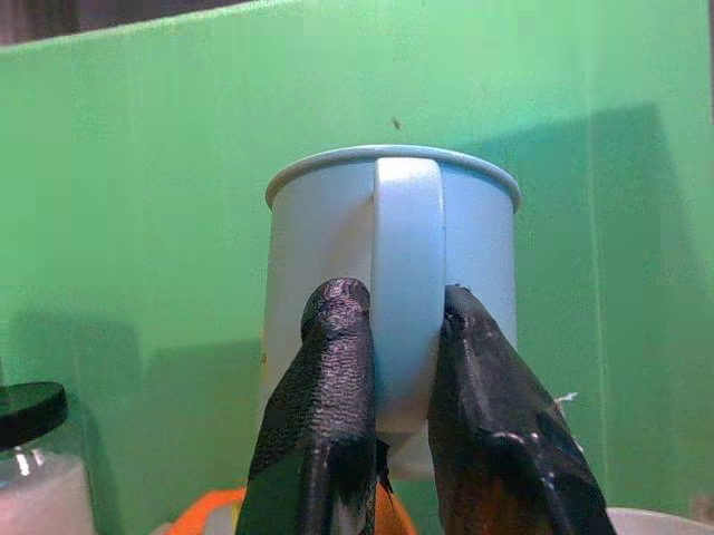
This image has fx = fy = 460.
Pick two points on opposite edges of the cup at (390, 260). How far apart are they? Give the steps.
True size: about 6.6 cm
Endpoints: (385, 441), (394, 145)
Size in the image = sqrt((394 - 385)^2 + (441 - 145)^2) = 296 px
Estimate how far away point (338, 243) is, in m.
0.11
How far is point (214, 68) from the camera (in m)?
0.38
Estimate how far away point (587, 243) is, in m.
0.35
